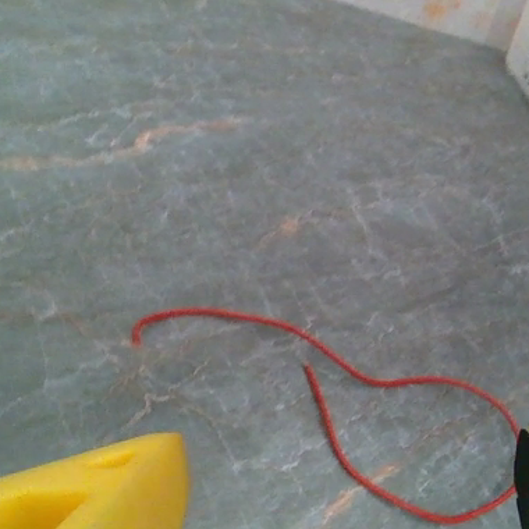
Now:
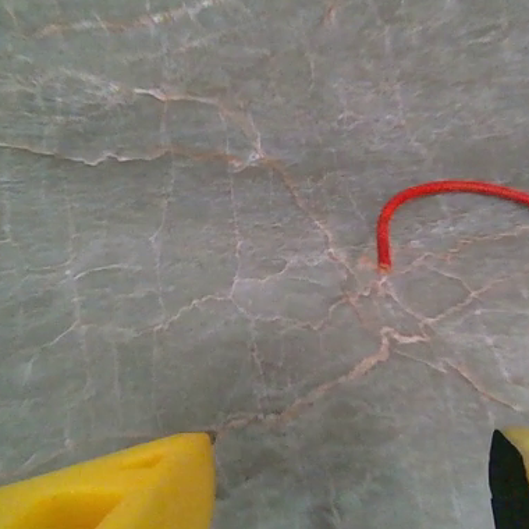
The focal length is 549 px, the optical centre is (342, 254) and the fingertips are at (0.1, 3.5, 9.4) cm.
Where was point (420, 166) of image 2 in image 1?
[157, 304]
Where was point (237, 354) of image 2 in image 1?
[52, 424]
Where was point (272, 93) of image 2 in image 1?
[59, 276]
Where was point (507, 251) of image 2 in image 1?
[215, 342]
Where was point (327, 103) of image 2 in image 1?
[95, 278]
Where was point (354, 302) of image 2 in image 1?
[125, 383]
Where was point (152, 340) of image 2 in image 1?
out of view
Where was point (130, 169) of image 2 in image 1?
out of view
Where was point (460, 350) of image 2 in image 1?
[194, 399]
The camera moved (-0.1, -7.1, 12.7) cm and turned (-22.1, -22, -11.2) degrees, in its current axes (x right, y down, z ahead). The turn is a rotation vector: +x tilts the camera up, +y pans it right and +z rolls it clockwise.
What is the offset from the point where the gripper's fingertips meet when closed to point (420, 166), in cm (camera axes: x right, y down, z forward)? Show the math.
Same point in image 1: (157, 304)
Lens distortion: small
Corrected for the turn = (157, 304) rotated by (22.1, 22, 11.2) degrees = (387, 72)
Parallax in y = 72 - 166 = -94 px
Pixels from centre = 72 - 254 = -182 px
Depth = (focal length * move down - pixels from centre * move ahead) / parallax = (549 * (-7.1) - (-182) * 12.7) / (-94) = (-3897.9 - (-2311.4)) / (-94) = -1586.5 / (-94) = 16.9 cm
Right of the camera = (x - centre x) * depth / focal length = (420 - 342) * 16.9 / 549 = 2.4 cm
Down from the camera = (y - centre y) * depth / focal length = (166 - 254) * 16.9 / 549 = -2.7 cm
Offset = (right, down, depth) - fingertips = (2.4, -2.7, 16.9) - (0.1, 3.5, 9.4) = (2.3, -6.2, 7.5) cm
Between the fingers? no
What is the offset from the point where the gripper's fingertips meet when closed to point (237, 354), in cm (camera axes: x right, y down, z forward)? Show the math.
Same point in image 1: (52, 424)
Lens distortion: small
Corrected for the turn = (52, 424) rotated by (22.1, 22, 11.2) degrees = (287, 167)
Parallax in y = 167 - 354 = -187 px
Pixels from centre = 167 - 254 = -87 px
Depth = (focal length * move down - pixels from centre * move ahead) / parallax = (549 * (-7.1) - (-87) * 12.7) / (-187) = (-3897.9 - (-1104.9)) / (-187) = -2793 / (-187) = 14.9 cm
Right of the camera = (x - centre x) * depth / focal length = (237 - 342) * 14.9 / 549 = -2.8 cm
Down from the camera = (y - centre y) * depth / focal length = (354 - 254) * 14.9 / 549 = 2.7 cm
Offset = (right, down, depth) - fingertips = (-2.8, 2.7, 14.9) - (0.1, 3.5, 9.4) = (-2.9, -0.8, 5.5) cm
Between the fingers? no
